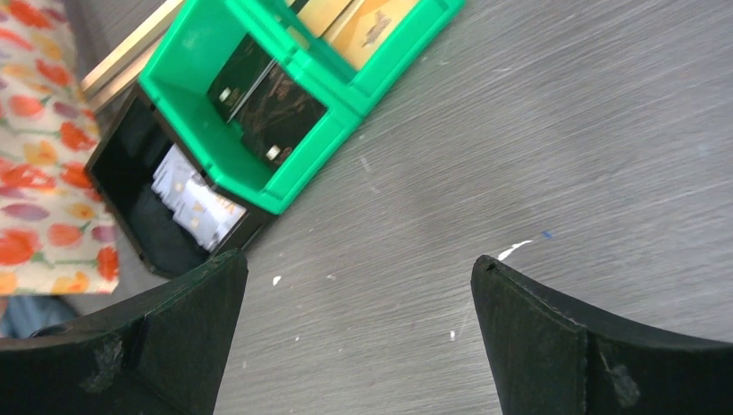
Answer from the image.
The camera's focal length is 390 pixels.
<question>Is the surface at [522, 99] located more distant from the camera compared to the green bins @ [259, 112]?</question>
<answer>no</answer>
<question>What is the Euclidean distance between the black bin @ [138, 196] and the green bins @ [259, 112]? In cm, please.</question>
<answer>16.9</answer>
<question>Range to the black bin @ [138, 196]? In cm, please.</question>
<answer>41.9</answer>
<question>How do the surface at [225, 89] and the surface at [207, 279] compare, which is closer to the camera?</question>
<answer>surface at [207, 279]</answer>
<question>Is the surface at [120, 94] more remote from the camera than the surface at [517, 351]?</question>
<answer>yes</answer>
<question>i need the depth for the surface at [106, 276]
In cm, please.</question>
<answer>37.9</answer>
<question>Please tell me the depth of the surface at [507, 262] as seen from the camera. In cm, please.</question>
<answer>31.5</answer>
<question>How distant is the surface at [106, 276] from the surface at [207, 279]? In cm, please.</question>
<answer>34.2</answer>
